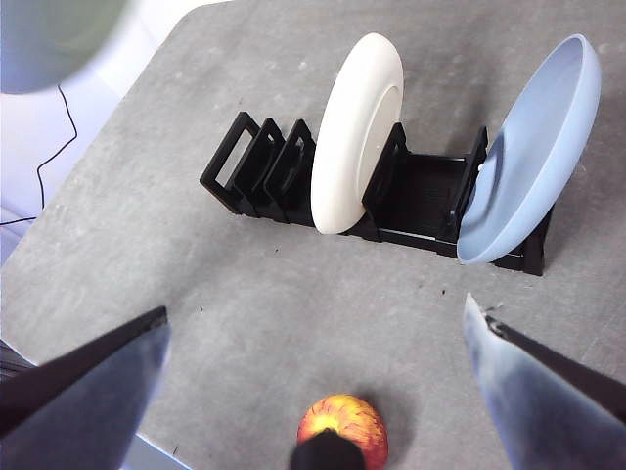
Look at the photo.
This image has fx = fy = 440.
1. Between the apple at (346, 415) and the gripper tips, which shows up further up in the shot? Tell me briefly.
In the shot, the gripper tips appear further up.
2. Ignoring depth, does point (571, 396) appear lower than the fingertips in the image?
Yes.
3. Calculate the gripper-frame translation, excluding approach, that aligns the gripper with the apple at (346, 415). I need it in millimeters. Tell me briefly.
That's 21 millimeters right and 194 millimeters down.
